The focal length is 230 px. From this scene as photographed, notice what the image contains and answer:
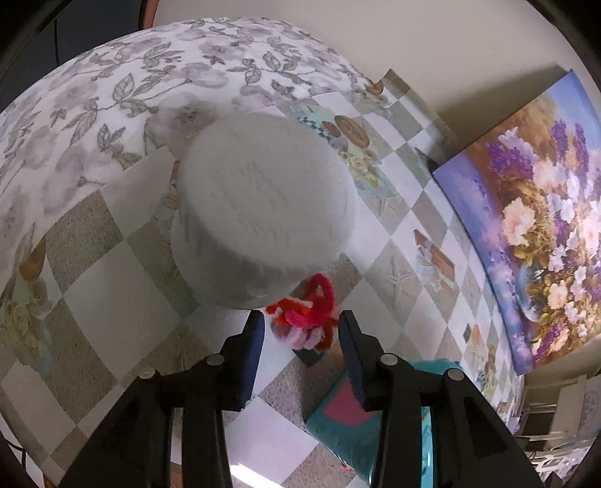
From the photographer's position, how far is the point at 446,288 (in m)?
0.240

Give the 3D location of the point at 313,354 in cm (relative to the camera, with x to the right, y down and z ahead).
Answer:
(1.0, 6.8, 15.1)

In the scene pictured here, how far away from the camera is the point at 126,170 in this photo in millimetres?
125

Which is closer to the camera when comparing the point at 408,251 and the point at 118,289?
the point at 118,289

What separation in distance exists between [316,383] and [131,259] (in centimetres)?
14.9

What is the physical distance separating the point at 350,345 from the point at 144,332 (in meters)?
0.115

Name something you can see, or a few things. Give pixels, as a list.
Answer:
- white fluffy roll [263, 210]
- floral cushion [94, 113]

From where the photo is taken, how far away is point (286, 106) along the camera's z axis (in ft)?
0.681

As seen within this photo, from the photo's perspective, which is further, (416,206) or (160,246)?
(416,206)

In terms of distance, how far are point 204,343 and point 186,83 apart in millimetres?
242

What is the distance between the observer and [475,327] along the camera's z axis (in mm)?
257

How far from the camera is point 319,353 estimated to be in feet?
0.503

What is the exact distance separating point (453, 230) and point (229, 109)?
33.0 cm

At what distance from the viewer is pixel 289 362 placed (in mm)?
142

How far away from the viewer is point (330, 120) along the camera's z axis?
0.754ft

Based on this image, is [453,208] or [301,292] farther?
[453,208]

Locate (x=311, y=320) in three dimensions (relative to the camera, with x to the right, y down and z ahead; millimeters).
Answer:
(8, 40, 144)

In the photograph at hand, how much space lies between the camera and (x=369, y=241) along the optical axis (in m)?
0.200
